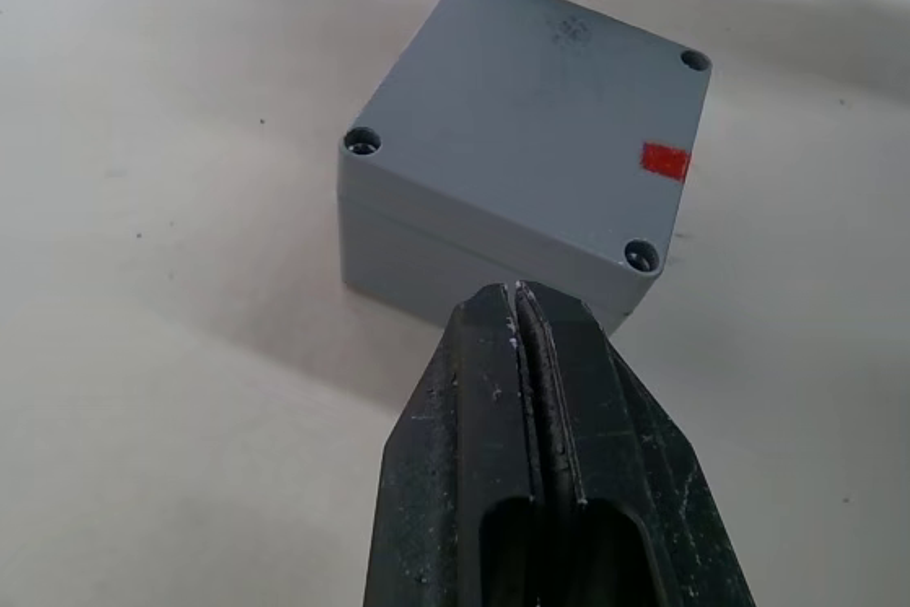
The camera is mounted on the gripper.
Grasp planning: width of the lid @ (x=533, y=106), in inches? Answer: 2.8
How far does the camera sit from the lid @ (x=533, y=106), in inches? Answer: 5.8
